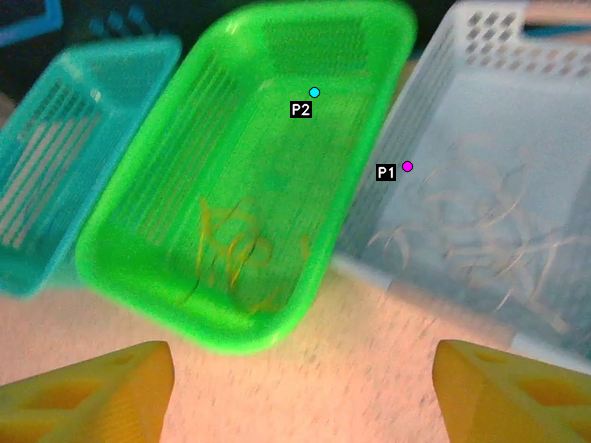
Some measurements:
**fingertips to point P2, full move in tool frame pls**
Using the gripper's own axes, the move from the fingertips to point P2 is 21mm right, 19mm up and 432mm forward.

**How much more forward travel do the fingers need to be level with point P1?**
The forward offset of point P1 from the gripper's fingertips along the approach axis is 297mm.

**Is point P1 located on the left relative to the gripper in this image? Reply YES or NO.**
NO

